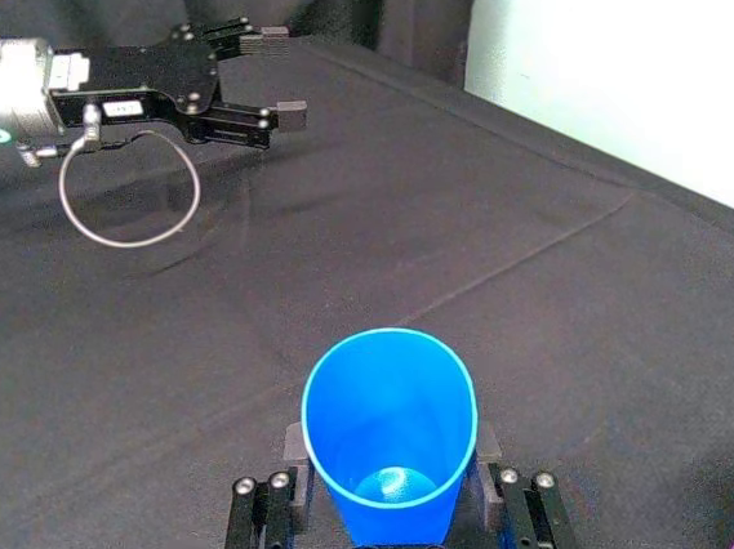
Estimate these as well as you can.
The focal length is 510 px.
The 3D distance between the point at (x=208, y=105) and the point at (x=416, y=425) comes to 22 centimetres.
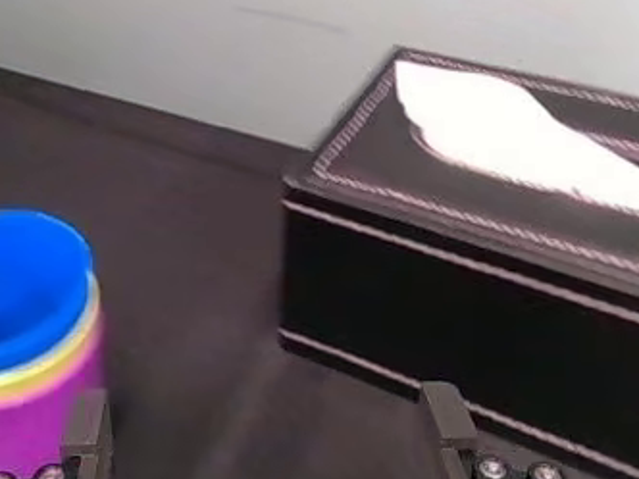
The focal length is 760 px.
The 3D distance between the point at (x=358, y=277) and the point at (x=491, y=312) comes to 5 centimetres.
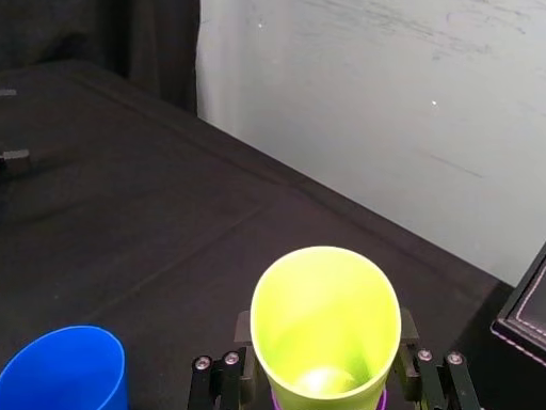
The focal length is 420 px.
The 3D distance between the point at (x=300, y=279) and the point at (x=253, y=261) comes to 25 centimetres.
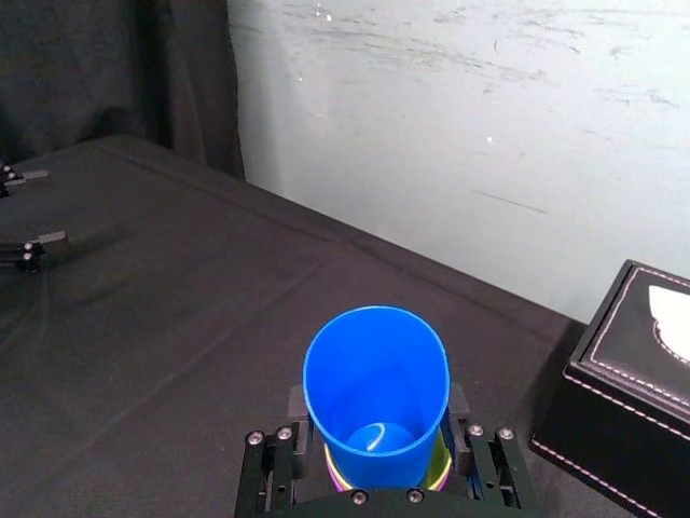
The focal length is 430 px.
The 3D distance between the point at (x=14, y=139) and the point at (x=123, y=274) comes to 46 centimetres.
